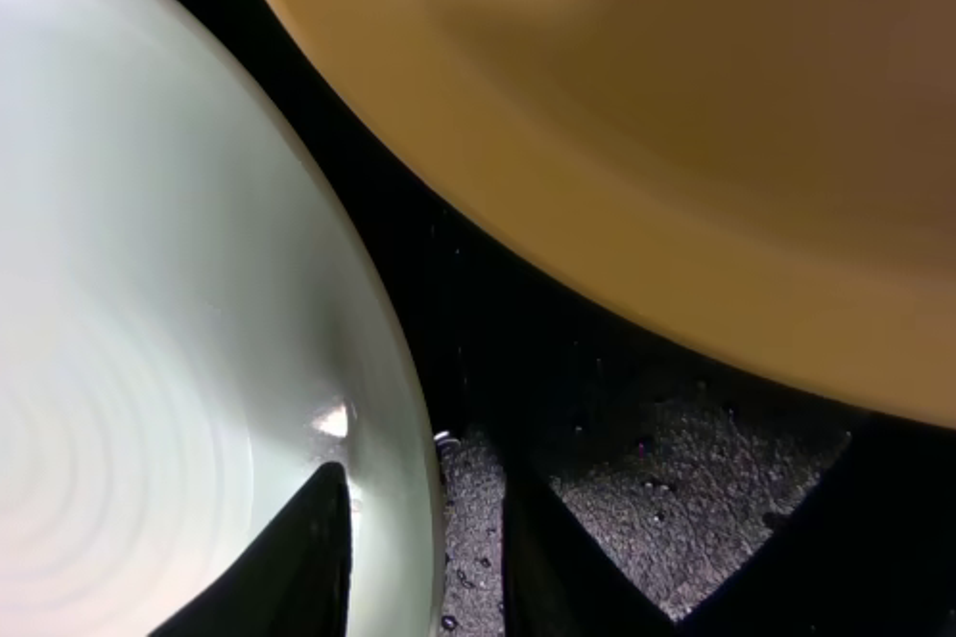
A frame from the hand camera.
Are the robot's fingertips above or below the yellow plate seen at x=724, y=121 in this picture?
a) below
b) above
a
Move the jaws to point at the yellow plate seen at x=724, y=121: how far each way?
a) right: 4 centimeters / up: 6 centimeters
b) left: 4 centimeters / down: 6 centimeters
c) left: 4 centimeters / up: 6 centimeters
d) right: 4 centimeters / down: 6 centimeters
a
